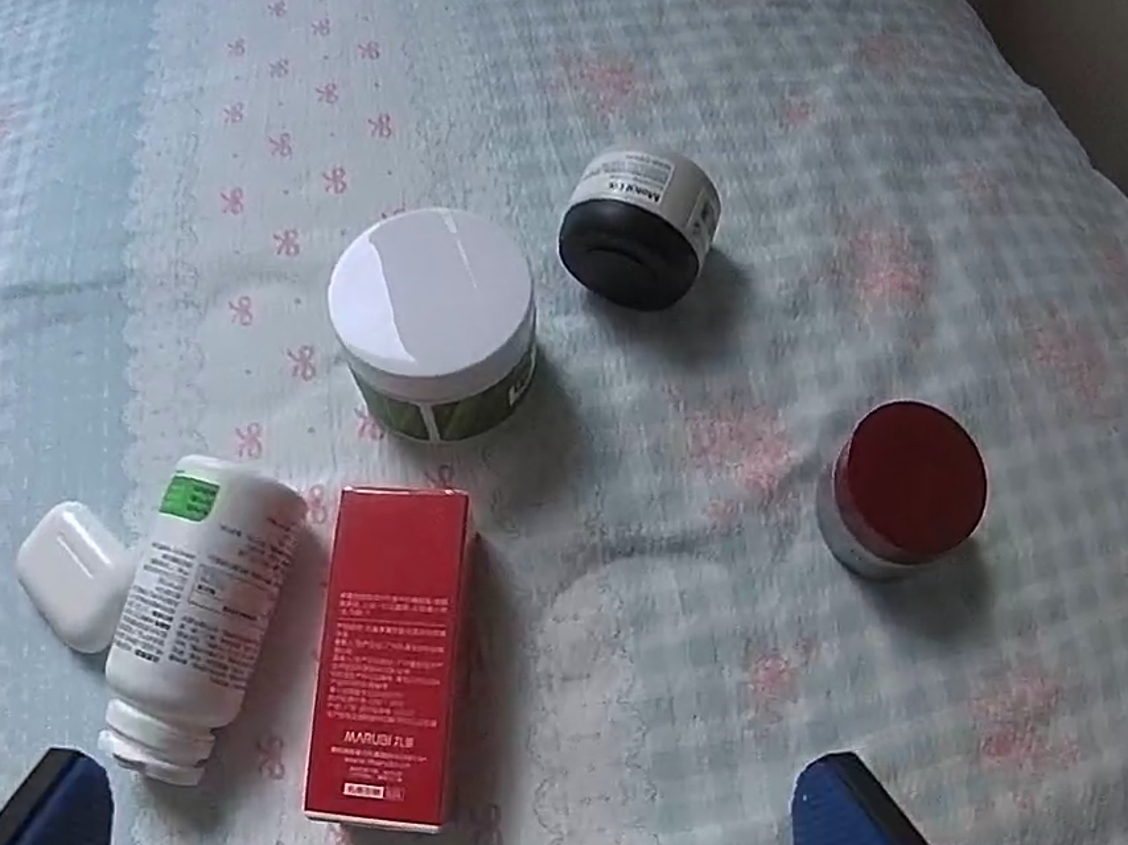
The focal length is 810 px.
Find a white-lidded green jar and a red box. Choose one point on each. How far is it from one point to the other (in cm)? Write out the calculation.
White-lidded green jar: pixel (435, 321), depth ≈ 25.0 cm
Red box: pixel (395, 655), depth ≈ 23.5 cm
Gap across the image ≈ 10.3 cm
Depth gap = 25.0 - 23.5 = 1.5 cm
Distance = sqrt(gap across the image^2 + depth gap^2) = sqrt(10.3^2 + 1.5^2) = 10.4 cm
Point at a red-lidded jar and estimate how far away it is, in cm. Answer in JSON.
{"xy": [908, 490], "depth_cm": 22.7}
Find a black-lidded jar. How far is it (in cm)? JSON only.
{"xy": [639, 229], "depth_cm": 25.8}
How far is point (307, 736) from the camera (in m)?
0.267
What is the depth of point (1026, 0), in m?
0.425
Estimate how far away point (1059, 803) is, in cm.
21.5
